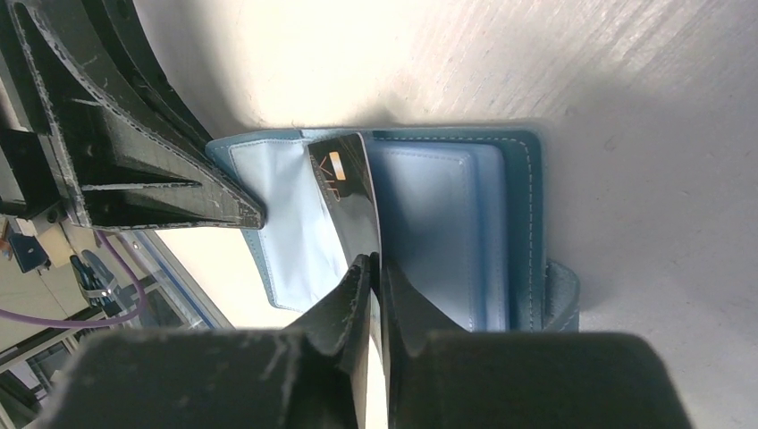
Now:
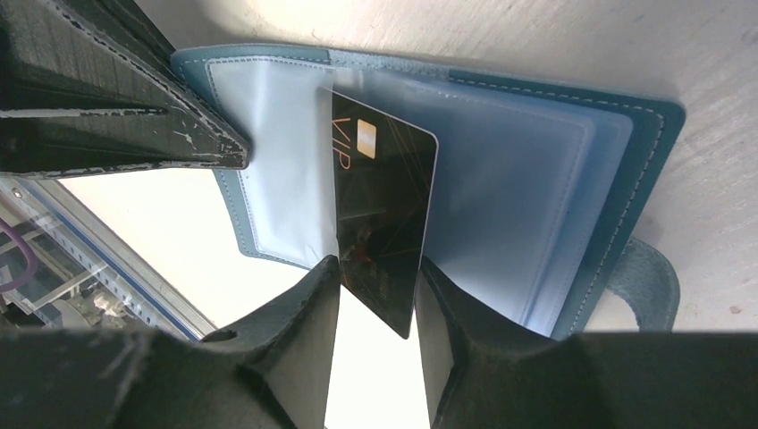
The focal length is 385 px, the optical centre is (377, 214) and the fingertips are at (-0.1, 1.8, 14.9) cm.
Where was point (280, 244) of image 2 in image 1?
[292, 295]
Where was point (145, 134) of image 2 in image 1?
[189, 201]
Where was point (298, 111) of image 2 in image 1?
[291, 178]
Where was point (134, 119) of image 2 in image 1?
[180, 190]
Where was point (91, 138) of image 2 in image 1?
[155, 203]
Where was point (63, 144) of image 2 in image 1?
[137, 208]
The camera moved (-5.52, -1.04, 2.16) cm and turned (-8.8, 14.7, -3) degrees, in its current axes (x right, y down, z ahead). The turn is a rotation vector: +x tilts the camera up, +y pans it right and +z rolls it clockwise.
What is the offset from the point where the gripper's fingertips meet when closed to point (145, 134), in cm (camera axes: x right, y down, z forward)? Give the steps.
Match in image 1: (189, 201)
Lens distortion: small
Corrected for the turn = (189, 201) rotated by (8.8, -14.7, 3) degrees = (42, 118)
Parallax in x = 42 − 145 = -103 px
Pixels from centre = 42 − 377 = -335 px
Depth = (focal length × move right − pixels from centre × move ahead) ÷ parallax = (385 × (-5.52) − (-335) × 2.16) ÷ (-103) = (-2125.2 − (-723.6)) ÷ (-103) = -1401.6 ÷ (-103) = 13.6 cm
Right of the camera = (x − centre x) × depth ÷ focal length = (145 − 377) × 13.6 ÷ 385 = -8.2 cm
Down from the camera = (y − centre y) × depth ÷ focal length = (134 − 214) × 13.6 ÷ 385 = -2.8 cm
From the fingertips = (right, down, depth) − fingertips = (-8.2, -2.8, 13.6) − (-0.1, 1.8, 14.9) = (-8.1, -4.6, -1.3) cm
Between the fingers? no
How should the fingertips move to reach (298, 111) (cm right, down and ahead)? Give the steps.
Match in image 1: (291, 178)
Lens distortion: small
Corrected for the turn = (291, 178) rotated by (8.8, -14.7, 3) degrees = (178, 102)
Parallax in x = 178 − 298 = -120 px
Pixels from centre = 178 − 377 = -199 px
Depth = (focal length × move right − pixels from centre × move ahead) ÷ parallax = (385 × (-5.52) − (-199) × 2.16) ÷ (-120) = (-2125.2 − (-429.84)) ÷ (-120) = -1695.36 ÷ (-120) = 14.1 cm
Right of the camera = (x − centre x) × depth ÷ focal length = (298 − 377) × 14.1 ÷ 385 = -2.9 cm
Down from the camera = (y − centre y) × depth ÷ focal length = (111 − 214) × 14.1 ÷ 385 = -3.8 cm
From the fingertips = (right, down, depth) − fingertips = (-2.9, -3.8, 14.1) − (-0.1, 1.8, 14.9) = (-2.8, -5.6, -0.8) cm
Between the fingers? no
